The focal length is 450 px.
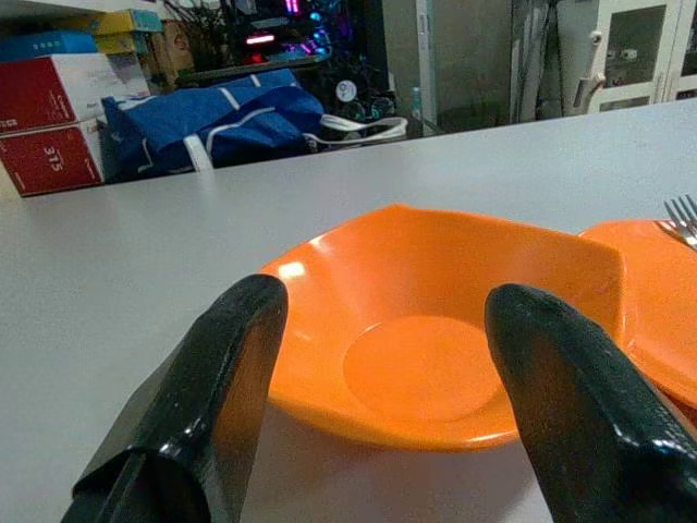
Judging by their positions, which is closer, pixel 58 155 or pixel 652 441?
pixel 652 441

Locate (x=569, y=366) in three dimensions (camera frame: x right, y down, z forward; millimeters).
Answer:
(34, 17, 69)

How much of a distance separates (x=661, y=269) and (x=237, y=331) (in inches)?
12.39

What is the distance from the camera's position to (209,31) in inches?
45.80

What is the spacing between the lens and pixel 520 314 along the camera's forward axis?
87 millimetres

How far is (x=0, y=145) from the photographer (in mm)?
738

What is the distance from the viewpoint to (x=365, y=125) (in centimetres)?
83.6

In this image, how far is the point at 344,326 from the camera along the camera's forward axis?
27.5 cm

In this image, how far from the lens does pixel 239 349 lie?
0.07 m

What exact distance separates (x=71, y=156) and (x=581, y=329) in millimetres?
881

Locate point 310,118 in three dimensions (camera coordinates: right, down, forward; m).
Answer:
(-0.074, -0.259, 0.809)

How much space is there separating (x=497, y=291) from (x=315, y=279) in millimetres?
188

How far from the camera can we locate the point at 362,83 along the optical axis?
1.01m

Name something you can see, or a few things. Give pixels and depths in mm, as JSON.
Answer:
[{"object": "bowl", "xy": [436, 327], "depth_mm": 270}]

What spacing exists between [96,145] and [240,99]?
0.27m

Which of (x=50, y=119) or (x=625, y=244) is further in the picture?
(x=50, y=119)

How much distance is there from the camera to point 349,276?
0.963ft

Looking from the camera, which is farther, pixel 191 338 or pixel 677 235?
pixel 677 235
